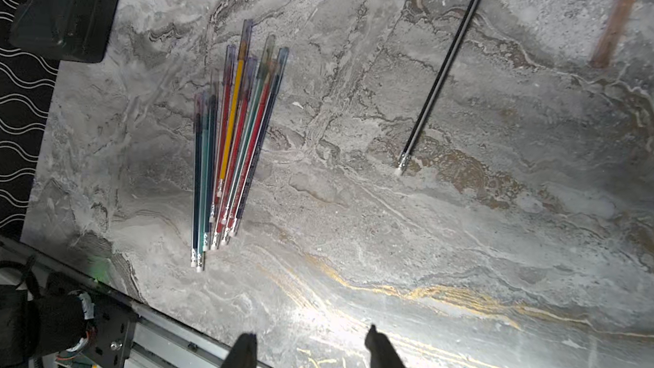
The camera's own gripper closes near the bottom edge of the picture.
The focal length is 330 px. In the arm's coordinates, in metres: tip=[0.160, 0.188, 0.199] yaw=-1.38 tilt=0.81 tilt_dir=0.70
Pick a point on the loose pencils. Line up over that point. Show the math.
Loose pencils: at (237, 133)
Going straight down, the gripper lands at: (425, 286)
Gap right in the picture ≈ -0.191 m
Gap up in the picture ≈ 0.142 m
Picture right, in the arm's axes = (cos(yaw), sin(yaw)) = (cos(-1.38), sin(-1.38)) = (0.190, -0.982)
Picture up, in the arm's axes = (-sin(yaw), cos(yaw)) = (0.982, 0.190)
Move = gap right × picture right + gap up × picture up = -0.191 × (0.190, -0.982) + 0.142 × (0.982, 0.190) = (0.103, 0.215) m
New position = tip + move = (0.160, 0.188) + (0.103, 0.215) = (0.263, 0.403) m
Distance to move = √(0.103² + 0.215²) = 0.238 m
Lined up before moving (within 0.02 m)? 0.238 ≥ 0.02, so no
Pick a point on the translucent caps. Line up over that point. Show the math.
Translucent caps: at (246, 36)
Going straight down, the gripper lands at: (425, 286)
Gap right in the picture ≈ -0.185 m
Gap up in the picture ≈ 0.252 m
Picture right, in the arm's axes = (cos(yaw), sin(yaw)) = (cos(-1.38), sin(-1.38)) = (0.190, -0.982)
Picture up, in the arm's axes = (-sin(yaw), cos(yaw)) = (0.982, 0.190)
Move = gap right × picture right + gap up × picture up = -0.185 × (0.190, -0.982) + 0.252 × (0.982, 0.190) = (0.212, 0.230) m
New position = tip + move = (0.160, 0.188) + (0.212, 0.230) = (0.372, 0.418) m
Distance to move = √(0.212² + 0.230²) = 0.313 m
Lined up before moving (within 0.02 m)? 0.313 ≥ 0.02, so no
